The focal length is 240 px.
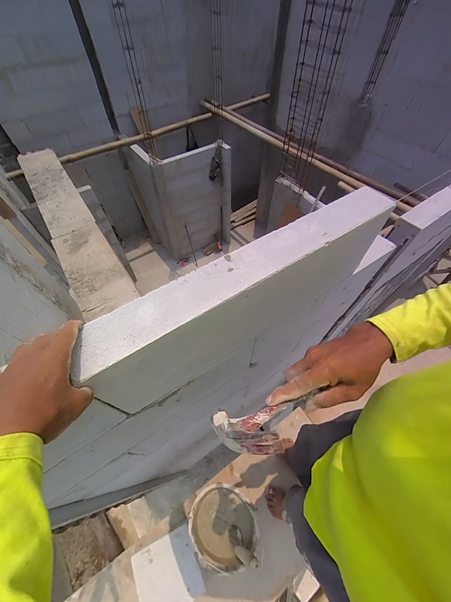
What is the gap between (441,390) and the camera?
0.212 m

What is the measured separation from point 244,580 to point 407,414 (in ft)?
3.849

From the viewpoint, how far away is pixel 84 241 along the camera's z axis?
6.798ft

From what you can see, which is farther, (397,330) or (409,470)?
(397,330)

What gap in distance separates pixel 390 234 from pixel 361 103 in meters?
1.872

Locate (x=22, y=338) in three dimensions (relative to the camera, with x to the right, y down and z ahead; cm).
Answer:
(-84.0, 15.3, 98.5)

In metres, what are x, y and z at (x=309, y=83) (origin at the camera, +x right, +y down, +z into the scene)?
(0.744, -1.924, 2.105)

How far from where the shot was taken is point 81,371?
10.91 inches

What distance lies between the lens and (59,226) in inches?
90.37

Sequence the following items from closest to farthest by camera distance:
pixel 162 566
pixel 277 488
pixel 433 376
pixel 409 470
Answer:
pixel 409 470
pixel 433 376
pixel 162 566
pixel 277 488

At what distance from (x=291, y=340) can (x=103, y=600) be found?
3.862ft

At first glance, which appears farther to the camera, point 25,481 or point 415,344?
point 415,344

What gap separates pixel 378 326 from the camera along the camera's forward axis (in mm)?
314

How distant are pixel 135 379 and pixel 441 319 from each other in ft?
1.345

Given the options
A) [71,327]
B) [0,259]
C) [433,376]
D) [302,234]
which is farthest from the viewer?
[0,259]

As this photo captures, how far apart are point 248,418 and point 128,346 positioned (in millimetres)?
172

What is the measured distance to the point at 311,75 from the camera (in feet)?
6.876

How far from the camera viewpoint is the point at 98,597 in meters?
0.870

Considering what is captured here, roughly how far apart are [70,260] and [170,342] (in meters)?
2.052

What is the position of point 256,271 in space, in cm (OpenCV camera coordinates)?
(4.7, -4.5, 35.9)

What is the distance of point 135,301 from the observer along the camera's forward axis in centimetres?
33.3

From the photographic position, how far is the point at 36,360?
0.756ft
